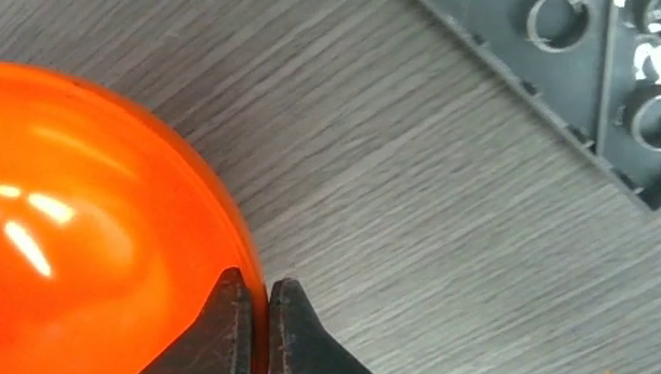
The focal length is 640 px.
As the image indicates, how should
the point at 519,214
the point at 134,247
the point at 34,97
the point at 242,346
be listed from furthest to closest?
the point at 519,214
the point at 134,247
the point at 34,97
the point at 242,346

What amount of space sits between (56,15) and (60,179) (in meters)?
0.053

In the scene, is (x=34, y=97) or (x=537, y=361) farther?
(x=537, y=361)

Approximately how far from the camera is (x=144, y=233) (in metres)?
0.151

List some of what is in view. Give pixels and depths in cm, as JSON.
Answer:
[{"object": "orange bowl", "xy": [0, 220], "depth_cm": 15.0}]

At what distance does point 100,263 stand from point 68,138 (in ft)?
0.109

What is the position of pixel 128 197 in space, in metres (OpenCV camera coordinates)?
(-0.048, 0.002, 0.147)

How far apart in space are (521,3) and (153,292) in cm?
10.8

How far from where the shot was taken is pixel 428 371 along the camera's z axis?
0.191 metres

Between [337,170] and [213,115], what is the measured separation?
0.038 meters

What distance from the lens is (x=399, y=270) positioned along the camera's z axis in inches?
7.19

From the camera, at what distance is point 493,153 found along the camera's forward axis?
0.170 m

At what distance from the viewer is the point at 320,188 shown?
0.583 feet

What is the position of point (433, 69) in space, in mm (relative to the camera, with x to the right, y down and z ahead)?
(26, -30, 165)

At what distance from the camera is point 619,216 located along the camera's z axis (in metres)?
0.172

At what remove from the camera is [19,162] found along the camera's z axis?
0.472ft

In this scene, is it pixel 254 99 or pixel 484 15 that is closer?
pixel 484 15

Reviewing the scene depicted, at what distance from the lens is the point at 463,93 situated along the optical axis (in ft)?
0.545
